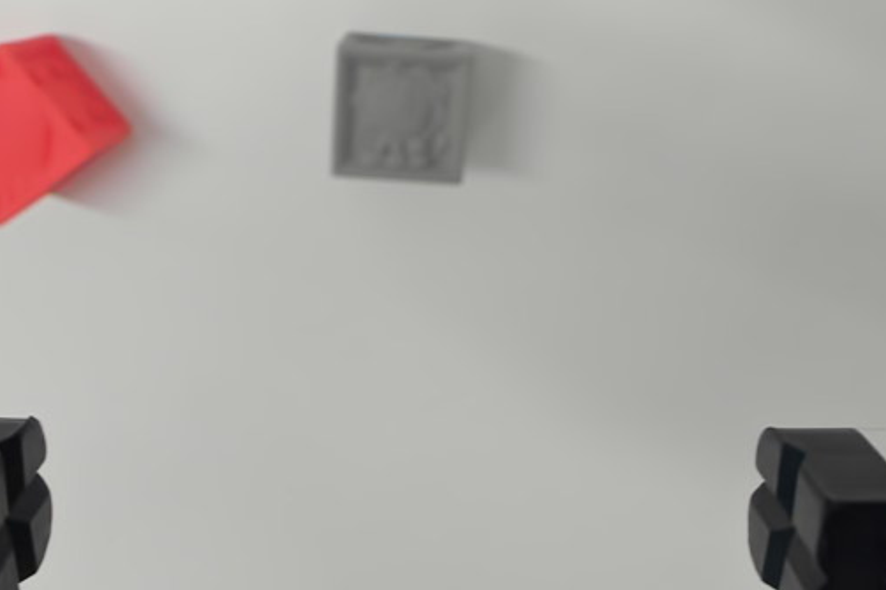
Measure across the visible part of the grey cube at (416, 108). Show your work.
Actual size ≈ 5.2 cm
Endpoints: (336, 103), (466, 112)
Size in the image = √((466 - 336)² + (112 - 103)²) = 130 px
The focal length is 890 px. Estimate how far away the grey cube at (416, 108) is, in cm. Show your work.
Depth = focal length × actual size / size in the image = 890 × 5.2 / 130 = 35.6 cm
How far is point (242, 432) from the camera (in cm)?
45.4
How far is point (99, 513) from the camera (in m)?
0.467
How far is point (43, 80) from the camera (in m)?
0.362
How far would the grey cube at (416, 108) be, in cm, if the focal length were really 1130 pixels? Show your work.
Depth = focal length × actual size / size in the image = 1130 × 5.2 / 130 = 45.2 cm
